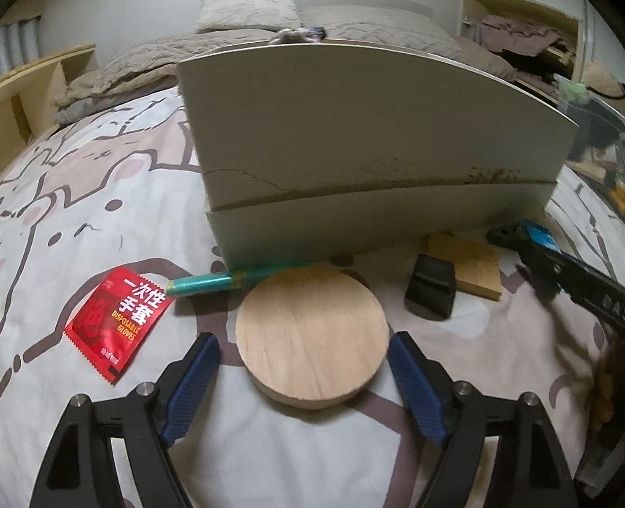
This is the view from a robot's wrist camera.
[request] please estimate depth for the red glove packet at column 119, row 315
Answer in millimeters. Return JSON.
[reply] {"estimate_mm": 118}
[request] Please tell me the depth of the wooden block at column 469, row 264 as seen from the camera. Answer in millimeters. Return JSON.
[reply] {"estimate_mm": 145}
[request] How far away from the viewer does the round wooden disc at column 312, row 336 sit? Answer in millimeters. Return JSON.
[reply] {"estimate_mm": 102}
[request] Assess if the surface at column 371, row 265 is at a larger distance from the camera than the white shoe box at column 368, row 167. Return JSON.
[reply] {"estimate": true}
[request] the depth at the teal pen at column 219, row 281? Answer in millimeters. Return JSON.
[reply] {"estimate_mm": 133}
[request] Straight-line distance, the white shoe box at column 368, row 167 to the red glove packet at column 119, row 315? Answer in millimeters. Return JSON.
[reply] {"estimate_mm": 160}
